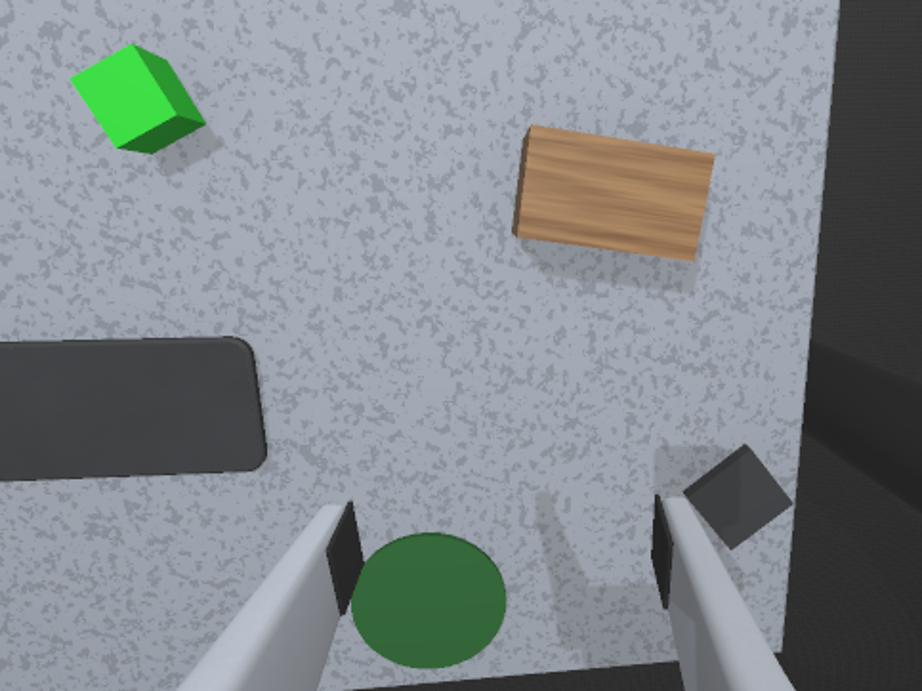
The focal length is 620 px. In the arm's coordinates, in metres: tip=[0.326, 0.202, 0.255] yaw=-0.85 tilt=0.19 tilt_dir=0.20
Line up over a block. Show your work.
Block: at (611, 193)
Going straight down, the gripper lands at: (491, 337)
Error right in the picture ≈ 0.055 m
Error up in the picture ≈ 0.072 m
Picture right, in the arm's axes = (cos(yaw), sin(yaw)) = (cos(-0.85), sin(-0.85)) = (0.660, -0.751)
Picture up, in the arm's axes = (-sin(yaw), cos(yaw)) = (0.751, 0.660)
Move = error right × picture right + error up × picture up = 0.055 × (0.660, -0.751) + 0.072 × (0.751, 0.660) = (0.090, 0.006) m
New position = tip + move = (0.326, 0.202) + (0.090, 0.006) = (0.416, 0.208) m
Length of the move = √(0.090² + 0.006²) = 0.090 m
Lined up to begin with (within 0.02 m)? 0.090 ≥ 0.02, so no
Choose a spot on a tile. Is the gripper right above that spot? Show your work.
Tile: at (737, 497)
Going straight down, the gripper lands at: (491, 337)
Error right in the picture ≈ 0.140 m
Error up in the picture ≈ -0.100 m
Picture right, in the arm's axes = (cos(yaw), sin(yaw)) = (cos(-0.85), sin(-0.85)) = (0.660, -0.751)
Picture up, in the arm's axes = (-sin(yaw), cos(yaw)) = (0.751, 0.660)
Move = error right × picture right + error up × picture up = 0.140 × (0.660, -0.751) + (-0.100) × (0.751, 0.660) = (0.017, -0.171) m
New position = tip + move = (0.326, 0.202) + (0.017, -0.171) = (0.343, 0.031) m
Length of the move = √(0.017² + (-0.171)²) = 0.172 m
Lined up (within 0.02 m)? 0.172 ≥ 0.02, so no
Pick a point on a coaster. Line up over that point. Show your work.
Coaster: at (428, 600)
Going straight down, the gripper lands at: (491, 337)
Error right in the picture ≈ -0.045 m
Error up in the picture ≈ -0.157 m
Picture right, in the arm's axes = (cos(yaw), sin(yaw)) = (cos(-0.85), sin(-0.85)) = (0.660, -0.751)
Picture up, in the arm's axes = (-sin(yaw), cos(yaw)) = (0.751, 0.660)
Move = error right × picture right + error up × picture up = -0.045 × (0.660, -0.751) + (-0.157) × (0.751, 0.660) = (-0.148, -0.070) m
New position = tip + move = (0.326, 0.202) + (-0.148, -0.070) = (0.178, 0.132) m
Length of the move = √((-0.148)² + (-0.070)²) = 0.164 m
Lined up to begin with (within 0.02 m)? 0.164 ≥ 0.02, so no
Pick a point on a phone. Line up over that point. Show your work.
Phone: at (102, 407)
Going straight down, the gripper lands at: (491, 337)
Error right in the picture ≈ -0.202 m
Error up in the picture ≈ -0.026 m
Picture right, in the arm's axes = (cos(yaw), sin(yaw)) = (cos(-0.85), sin(-0.85)) = (0.660, -0.751)
Picture up, in the arm's axes = (-sin(yaw), cos(yaw)) = (0.751, 0.660)
Move = error right × picture right + error up × picture up = -0.202 × (0.660, -0.751) + (-0.026) × (0.751, 0.660) = (-0.153, 0.135) m
New position = tip + move = (0.326, 0.202) + (-0.153, 0.135) = (0.173, 0.337) m
Length of the move = √((-0.153)² + 0.135²) = 0.204 m
Lined up to begin with (within 0.02 m)? 0.204 ≥ 0.02, so no
